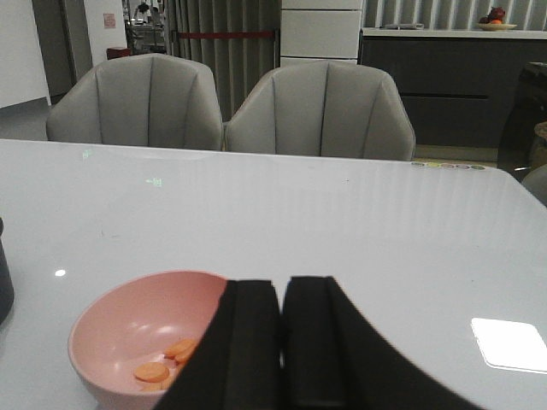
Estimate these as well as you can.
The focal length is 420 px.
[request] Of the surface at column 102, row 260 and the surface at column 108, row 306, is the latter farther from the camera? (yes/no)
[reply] no
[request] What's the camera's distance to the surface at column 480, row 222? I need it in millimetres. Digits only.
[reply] 606
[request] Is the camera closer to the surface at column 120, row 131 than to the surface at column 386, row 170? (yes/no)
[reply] no
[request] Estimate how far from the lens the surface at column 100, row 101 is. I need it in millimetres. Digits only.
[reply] 1187
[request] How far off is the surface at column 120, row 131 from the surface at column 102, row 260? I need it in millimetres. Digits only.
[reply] 790
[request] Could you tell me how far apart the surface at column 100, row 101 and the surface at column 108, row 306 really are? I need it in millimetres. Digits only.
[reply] 970
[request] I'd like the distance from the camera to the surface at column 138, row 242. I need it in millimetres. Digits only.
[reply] 542
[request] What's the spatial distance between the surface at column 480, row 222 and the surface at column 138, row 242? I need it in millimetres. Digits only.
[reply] 474
